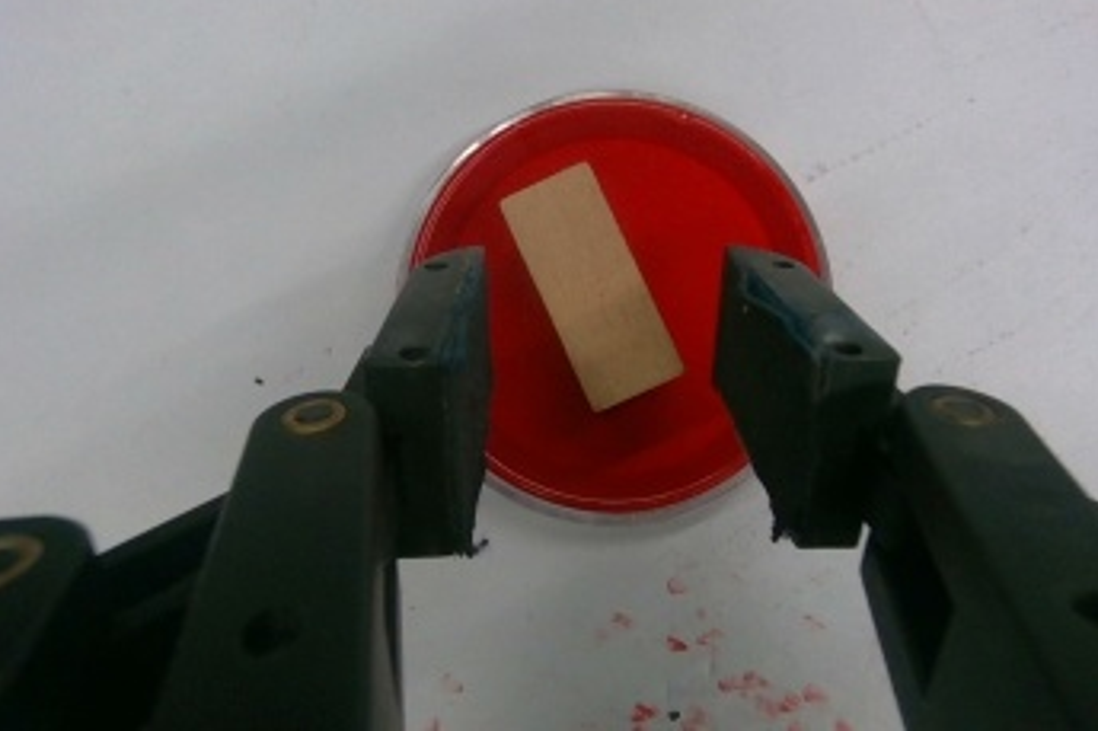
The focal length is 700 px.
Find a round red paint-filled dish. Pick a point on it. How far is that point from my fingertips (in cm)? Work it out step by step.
Where the fingertips would meet: at (599, 318), depth ~ 10.8 cm
Round red paint-filled dish: at (636, 458), depth ~ 12.7 cm
Ahead = object depth - fingertip depth = 12.7 - 10.8 = 1.9 cm
Right of the fingertips ~ 0.8 cm
Down from the fingertips ~ 2.5 cm
Distance = sqrt(ahead**2 + right**2 + down**2) = sqrt(1.9**2 + 0.8**2 + 2.5**2) = 3.2 cm
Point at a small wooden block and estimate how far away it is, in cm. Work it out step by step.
Pixel: (560, 221)
Edge pixels: (543, 183), (641, 394)
Apparent size = sqrt((641 - 543)**2 + (394 - 183)**2) = 233 px
True size ~ 3.9 cm
Distance = focal length * true size / apparent size = 700 * 3.9 / 233 = 11.7 cm
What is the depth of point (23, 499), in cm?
14.3
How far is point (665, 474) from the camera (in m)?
0.127
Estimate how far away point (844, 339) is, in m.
0.079
